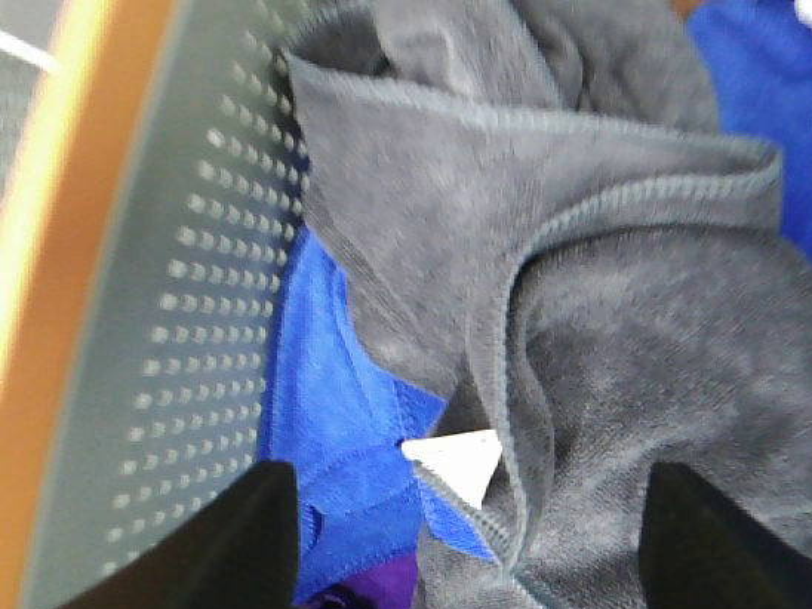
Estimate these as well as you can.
Relative to the gripper, the bright blue cloth @ (334, 430) is on the left.
The side of the gripper that the crumpled slate grey-blue terry towel @ (667, 372) is on is the right.
The gap between the jaw tips and the small white tag @ (461, 464) is about 7.7 centimetres.
In the pointing direction, the distance still to close between the jaws and the bright blue cloth @ (334, 430) is 16.4 centimetres.
